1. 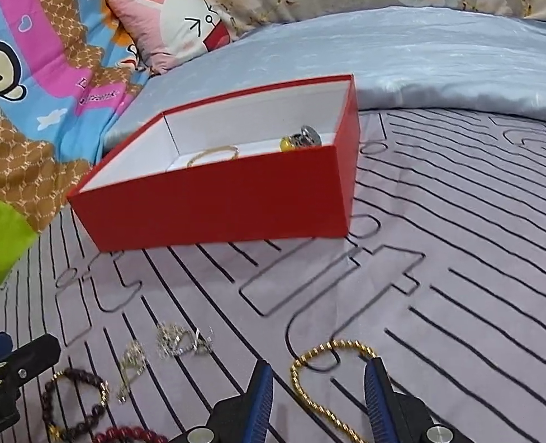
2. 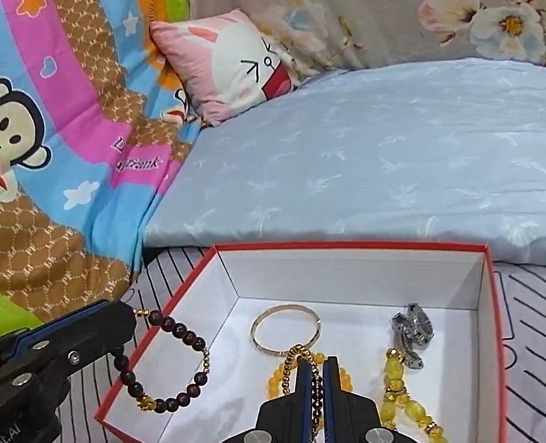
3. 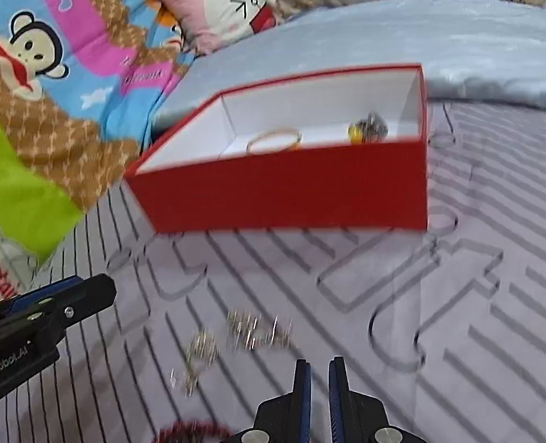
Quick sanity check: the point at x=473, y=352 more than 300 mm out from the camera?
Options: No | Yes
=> No
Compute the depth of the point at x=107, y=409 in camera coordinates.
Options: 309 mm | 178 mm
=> 178 mm
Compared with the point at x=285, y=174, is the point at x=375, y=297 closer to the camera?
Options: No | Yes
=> Yes
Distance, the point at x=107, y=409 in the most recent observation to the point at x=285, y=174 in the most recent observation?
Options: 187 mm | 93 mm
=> 187 mm
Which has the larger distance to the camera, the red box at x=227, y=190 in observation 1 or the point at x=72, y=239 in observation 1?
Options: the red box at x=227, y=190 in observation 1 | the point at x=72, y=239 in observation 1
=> the point at x=72, y=239 in observation 1
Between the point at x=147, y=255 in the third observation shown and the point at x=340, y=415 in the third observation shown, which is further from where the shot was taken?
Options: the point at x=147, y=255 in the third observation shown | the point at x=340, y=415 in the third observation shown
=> the point at x=147, y=255 in the third observation shown
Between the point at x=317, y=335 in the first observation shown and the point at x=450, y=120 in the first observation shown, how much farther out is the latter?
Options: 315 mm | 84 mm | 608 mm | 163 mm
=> 163 mm
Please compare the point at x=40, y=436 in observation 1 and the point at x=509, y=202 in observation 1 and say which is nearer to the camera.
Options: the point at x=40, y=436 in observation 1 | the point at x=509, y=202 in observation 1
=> the point at x=40, y=436 in observation 1
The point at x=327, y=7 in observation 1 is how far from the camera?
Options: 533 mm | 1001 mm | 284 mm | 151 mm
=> 1001 mm
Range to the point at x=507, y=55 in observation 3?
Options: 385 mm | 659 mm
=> 385 mm
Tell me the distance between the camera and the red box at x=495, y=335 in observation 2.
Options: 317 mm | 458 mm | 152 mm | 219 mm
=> 152 mm
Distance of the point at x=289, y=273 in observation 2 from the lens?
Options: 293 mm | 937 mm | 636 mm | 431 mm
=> 293 mm
